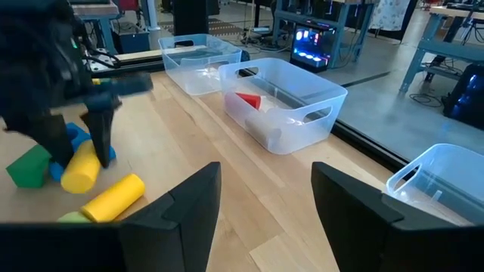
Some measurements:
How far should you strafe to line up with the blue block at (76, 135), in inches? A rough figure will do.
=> About 10 in to the left, I think.
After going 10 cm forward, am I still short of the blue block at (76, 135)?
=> Yes
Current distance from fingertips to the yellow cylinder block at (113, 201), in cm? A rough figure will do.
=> The fingertips are 22 cm from the yellow cylinder block at (113, 201).
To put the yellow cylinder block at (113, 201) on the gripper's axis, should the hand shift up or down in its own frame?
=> In the end effector's frame, the vertical direction toward the yellow cylinder block at (113, 201) is down.
